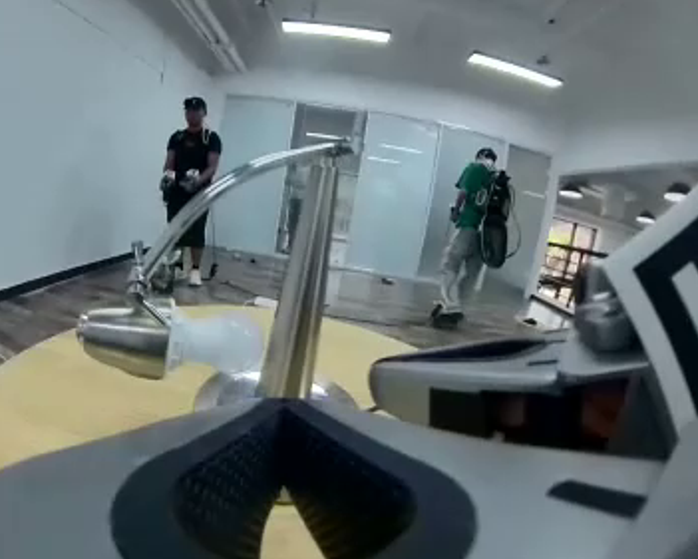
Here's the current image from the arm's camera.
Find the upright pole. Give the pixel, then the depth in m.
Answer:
(299, 273), 0.22 m
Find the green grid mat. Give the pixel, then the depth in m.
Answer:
I don't see the green grid mat anywhere in the frame.
